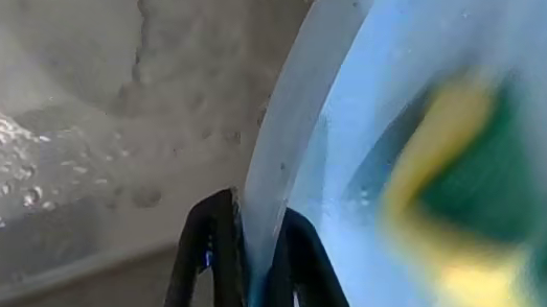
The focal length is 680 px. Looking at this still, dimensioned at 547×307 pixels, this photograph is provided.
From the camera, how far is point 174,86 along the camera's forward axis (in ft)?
1.60

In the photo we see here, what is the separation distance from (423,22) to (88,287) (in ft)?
1.13

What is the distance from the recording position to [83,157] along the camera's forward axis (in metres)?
0.45

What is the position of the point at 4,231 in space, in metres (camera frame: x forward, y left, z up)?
(0.425, 0.176, -0.050)

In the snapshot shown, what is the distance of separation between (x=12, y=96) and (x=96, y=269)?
0.428 feet

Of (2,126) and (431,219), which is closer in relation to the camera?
(431,219)

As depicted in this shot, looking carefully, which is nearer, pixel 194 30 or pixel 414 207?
pixel 414 207

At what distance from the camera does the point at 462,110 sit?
0.19 meters

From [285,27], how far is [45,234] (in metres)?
0.24

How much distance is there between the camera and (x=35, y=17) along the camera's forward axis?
1.427ft

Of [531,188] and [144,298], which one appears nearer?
[531,188]

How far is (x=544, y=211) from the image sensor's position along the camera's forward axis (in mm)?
218

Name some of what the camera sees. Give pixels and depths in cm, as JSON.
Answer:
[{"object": "sponge", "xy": [472, 209], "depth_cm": 19.7}]

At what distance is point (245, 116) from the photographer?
1.719ft

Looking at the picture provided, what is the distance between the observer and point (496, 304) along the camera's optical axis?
0.21 metres

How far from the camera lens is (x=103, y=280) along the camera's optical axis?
1.487 ft

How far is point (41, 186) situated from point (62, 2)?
0.12 metres

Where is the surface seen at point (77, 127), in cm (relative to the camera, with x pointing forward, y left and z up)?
(44.9, 13.1, 1.7)
